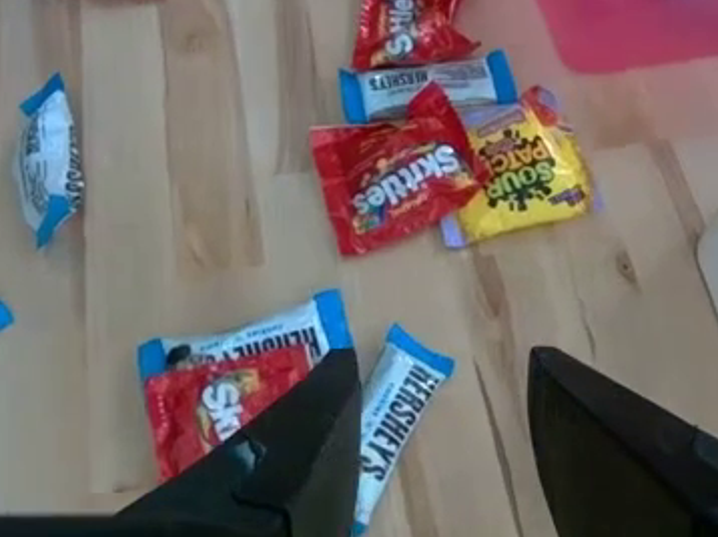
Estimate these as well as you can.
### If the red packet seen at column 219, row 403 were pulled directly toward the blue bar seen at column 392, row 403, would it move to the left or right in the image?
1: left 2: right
2

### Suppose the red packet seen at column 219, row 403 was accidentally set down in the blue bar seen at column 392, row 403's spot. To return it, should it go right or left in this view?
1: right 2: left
2

